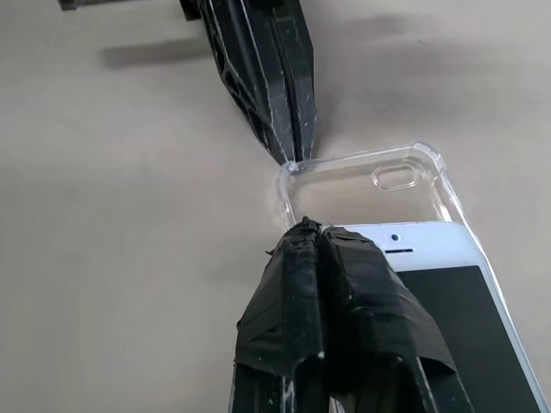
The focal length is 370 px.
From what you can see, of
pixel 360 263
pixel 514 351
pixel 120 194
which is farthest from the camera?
pixel 120 194

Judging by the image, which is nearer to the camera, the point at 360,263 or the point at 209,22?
the point at 360,263

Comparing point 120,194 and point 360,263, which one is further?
point 120,194

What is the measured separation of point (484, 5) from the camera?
0.159m

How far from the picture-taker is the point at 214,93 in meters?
0.140

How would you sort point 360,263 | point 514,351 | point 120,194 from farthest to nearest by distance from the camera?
point 120,194
point 514,351
point 360,263

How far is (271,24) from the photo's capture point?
12.2cm

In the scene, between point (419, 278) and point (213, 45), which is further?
point (213, 45)

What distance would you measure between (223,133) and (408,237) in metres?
0.072

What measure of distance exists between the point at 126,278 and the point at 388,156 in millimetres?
93

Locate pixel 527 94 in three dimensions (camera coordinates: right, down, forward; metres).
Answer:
(0.095, -0.042, 0.138)

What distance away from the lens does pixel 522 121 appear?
13.2 cm

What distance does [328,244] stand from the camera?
0.266ft

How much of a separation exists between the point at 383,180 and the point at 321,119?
1.26 inches

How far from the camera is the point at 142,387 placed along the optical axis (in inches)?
3.86

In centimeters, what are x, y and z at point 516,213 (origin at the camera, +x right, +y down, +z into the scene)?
(7.7, 0.2, 11.6)

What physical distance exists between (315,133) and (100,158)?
0.076 m

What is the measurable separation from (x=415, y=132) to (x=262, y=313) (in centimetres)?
9.5

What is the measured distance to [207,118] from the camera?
0.136 metres

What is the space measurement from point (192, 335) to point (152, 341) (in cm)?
1.1

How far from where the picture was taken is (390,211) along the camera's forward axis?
119 mm

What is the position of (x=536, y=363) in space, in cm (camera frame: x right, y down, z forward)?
(7.0, 4.2, 9.6)

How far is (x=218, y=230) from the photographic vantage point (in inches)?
4.62
